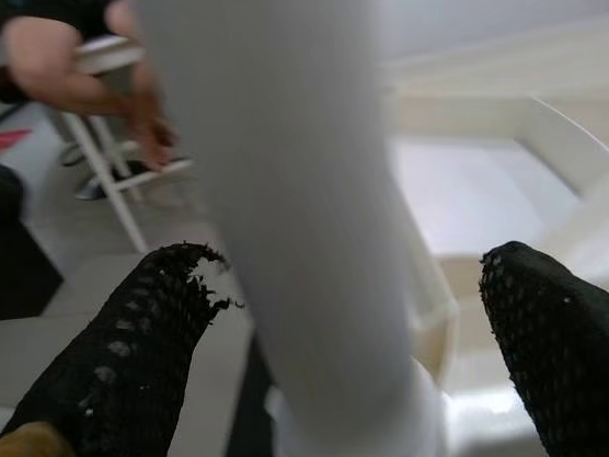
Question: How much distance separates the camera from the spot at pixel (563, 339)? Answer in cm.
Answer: Looks like 6.9 cm.

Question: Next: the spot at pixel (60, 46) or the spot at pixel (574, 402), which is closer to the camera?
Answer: I'd say the spot at pixel (574, 402).

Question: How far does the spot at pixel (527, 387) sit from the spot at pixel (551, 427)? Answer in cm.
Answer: It's about 0.8 cm.

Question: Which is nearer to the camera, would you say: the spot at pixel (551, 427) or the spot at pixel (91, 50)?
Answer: I'd say the spot at pixel (551, 427).

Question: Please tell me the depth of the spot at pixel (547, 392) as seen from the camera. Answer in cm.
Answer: 7.4 cm or so.

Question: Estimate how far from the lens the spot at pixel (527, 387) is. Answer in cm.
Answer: I'd estimate 8.1 cm.

